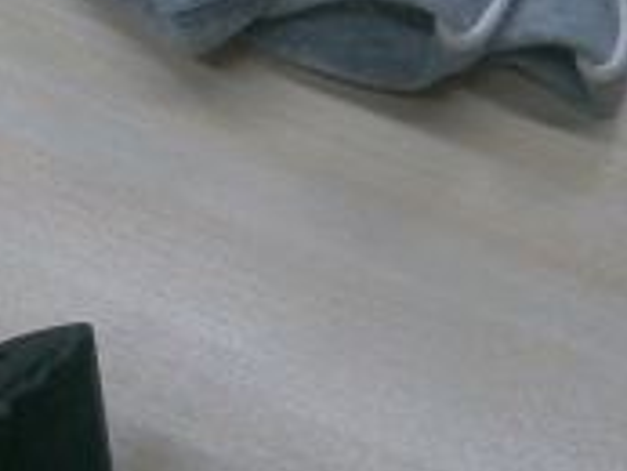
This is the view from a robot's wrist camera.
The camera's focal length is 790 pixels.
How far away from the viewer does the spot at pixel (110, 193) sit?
4.9 inches
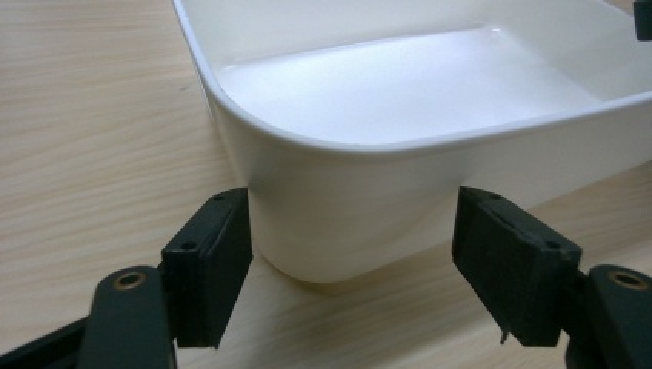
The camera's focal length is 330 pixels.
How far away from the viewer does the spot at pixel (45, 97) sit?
8.4 inches
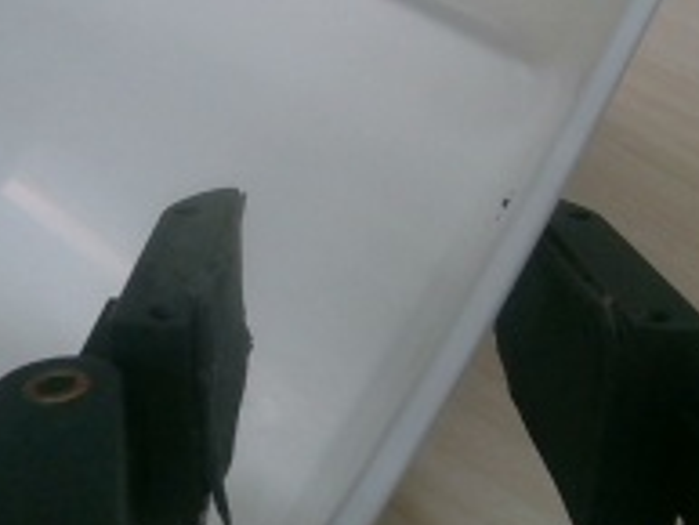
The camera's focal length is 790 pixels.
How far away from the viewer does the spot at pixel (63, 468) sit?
2.3 inches
